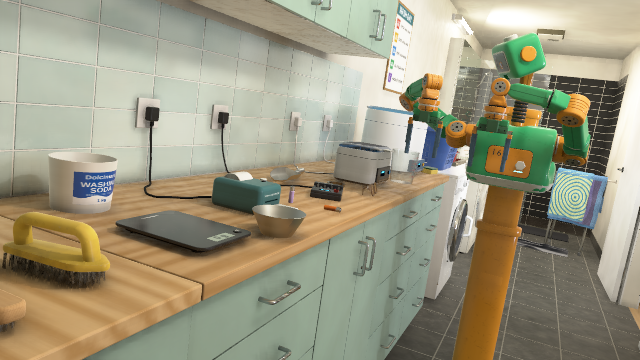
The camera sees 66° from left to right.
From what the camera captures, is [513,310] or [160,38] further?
[513,310]

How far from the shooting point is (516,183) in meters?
1.557

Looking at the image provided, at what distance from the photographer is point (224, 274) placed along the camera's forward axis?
0.803m

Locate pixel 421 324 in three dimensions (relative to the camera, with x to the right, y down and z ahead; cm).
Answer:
(59.0, 84.0, 285.1)

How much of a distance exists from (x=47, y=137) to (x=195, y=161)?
21.67 inches

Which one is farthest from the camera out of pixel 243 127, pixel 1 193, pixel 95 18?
pixel 243 127

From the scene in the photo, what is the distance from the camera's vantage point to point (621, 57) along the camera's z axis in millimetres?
6349

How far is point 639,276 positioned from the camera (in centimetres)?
364.5

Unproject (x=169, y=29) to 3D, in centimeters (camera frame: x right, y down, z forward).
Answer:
(-43.4, -43.4, 141.3)

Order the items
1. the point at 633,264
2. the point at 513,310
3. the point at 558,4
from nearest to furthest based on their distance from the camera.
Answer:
1. the point at 513,310
2. the point at 633,264
3. the point at 558,4

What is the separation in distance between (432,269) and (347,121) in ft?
3.808

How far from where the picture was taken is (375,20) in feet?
6.611

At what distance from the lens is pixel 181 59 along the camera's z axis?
4.860 feet

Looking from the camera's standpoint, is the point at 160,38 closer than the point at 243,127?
Yes

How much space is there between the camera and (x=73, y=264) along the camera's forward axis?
0.665 meters

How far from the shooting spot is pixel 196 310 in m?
0.780

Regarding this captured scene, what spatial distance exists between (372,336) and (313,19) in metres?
1.184

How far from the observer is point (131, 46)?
4.263ft

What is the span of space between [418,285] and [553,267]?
2501 millimetres

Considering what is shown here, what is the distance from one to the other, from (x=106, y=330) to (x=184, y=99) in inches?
41.35

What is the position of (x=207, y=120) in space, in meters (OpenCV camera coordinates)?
(-0.379, -0.200, 1.652)

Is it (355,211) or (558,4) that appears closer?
(355,211)

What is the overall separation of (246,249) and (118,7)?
73.8 cm
